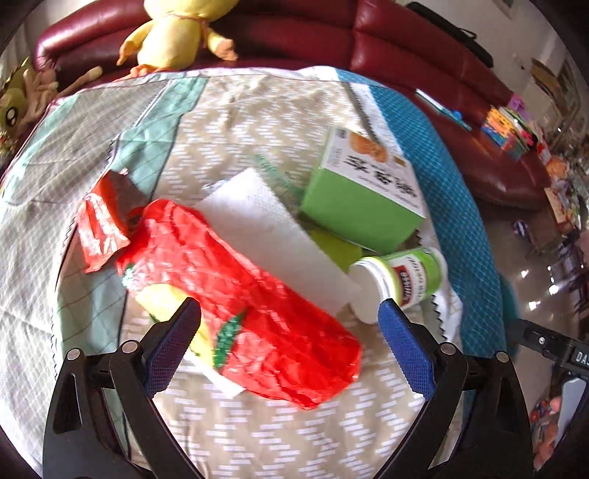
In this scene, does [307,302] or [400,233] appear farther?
[400,233]

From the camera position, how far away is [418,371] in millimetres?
61

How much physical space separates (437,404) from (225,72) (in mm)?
541

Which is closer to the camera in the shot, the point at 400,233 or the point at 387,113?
the point at 400,233

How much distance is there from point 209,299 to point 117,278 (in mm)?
109

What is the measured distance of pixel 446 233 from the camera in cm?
25.2

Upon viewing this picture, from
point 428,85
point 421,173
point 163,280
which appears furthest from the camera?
point 428,85

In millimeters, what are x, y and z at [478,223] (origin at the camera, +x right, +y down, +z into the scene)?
(309, -26, 269)

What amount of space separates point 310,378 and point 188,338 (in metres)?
0.077

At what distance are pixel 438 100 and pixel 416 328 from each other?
4.357 feet

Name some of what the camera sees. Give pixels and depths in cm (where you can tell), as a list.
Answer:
- green plush toy (14, 107)
- small red wrapper (99, 228): 13.4 cm
- white pill bottle (401, 283): 15.2 cm
- white paper towel (272, 235): 16.6 cm
- yellow plush chick (172, 33)
- green box (361, 192): 16.2 cm

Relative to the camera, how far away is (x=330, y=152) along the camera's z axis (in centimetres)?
17.4

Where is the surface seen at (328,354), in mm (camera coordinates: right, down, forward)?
(25, 71, 125)

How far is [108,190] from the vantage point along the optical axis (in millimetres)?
141

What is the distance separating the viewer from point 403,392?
15.3 cm

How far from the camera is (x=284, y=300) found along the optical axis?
13.1 cm

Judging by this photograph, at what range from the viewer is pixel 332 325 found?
13.3cm

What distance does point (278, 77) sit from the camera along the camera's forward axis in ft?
1.216
